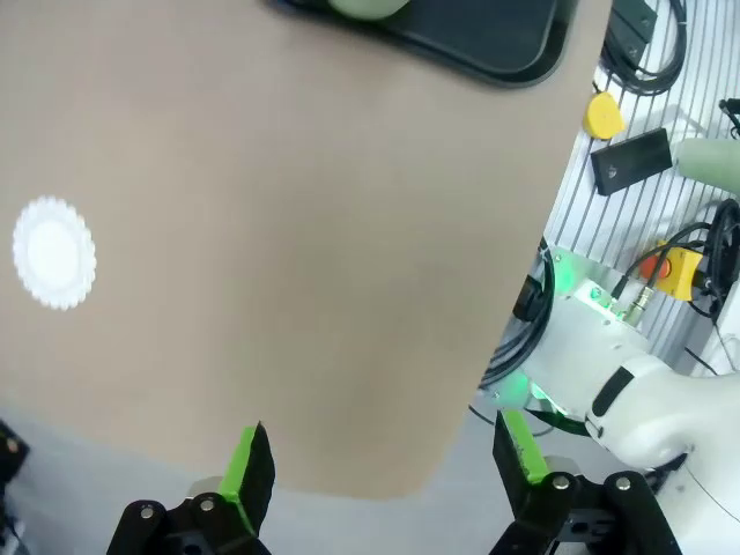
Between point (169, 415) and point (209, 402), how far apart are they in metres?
0.05

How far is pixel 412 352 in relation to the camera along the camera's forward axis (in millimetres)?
366

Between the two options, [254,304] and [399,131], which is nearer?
[399,131]

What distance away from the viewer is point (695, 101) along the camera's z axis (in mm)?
473

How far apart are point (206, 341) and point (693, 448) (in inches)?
17.35

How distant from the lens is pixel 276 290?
329 millimetres

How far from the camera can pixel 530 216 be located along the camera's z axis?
0.34 m

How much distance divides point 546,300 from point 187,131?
1.433 feet

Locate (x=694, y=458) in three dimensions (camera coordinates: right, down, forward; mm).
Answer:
(285, 157, 258)

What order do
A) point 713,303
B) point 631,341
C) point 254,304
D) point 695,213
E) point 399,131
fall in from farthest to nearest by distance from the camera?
1. point 695,213
2. point 713,303
3. point 631,341
4. point 254,304
5. point 399,131

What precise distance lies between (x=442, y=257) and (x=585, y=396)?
0.25 metres

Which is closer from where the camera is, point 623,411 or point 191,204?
point 191,204

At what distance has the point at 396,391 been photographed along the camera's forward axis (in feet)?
1.24

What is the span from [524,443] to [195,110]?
0.29m

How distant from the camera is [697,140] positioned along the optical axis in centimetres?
45.8

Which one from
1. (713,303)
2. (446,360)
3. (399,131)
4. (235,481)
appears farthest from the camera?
(713,303)

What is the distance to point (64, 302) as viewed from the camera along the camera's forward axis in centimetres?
30.2

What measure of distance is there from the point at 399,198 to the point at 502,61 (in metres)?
0.14

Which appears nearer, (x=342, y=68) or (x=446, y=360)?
(x=342, y=68)

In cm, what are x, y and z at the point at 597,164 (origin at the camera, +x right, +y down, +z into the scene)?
(29.9, -15.0, 47.4)

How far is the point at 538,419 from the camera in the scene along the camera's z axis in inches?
24.19

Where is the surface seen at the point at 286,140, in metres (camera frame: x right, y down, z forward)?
(-0.060, -0.102, 0.292)

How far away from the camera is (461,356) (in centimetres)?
37.6
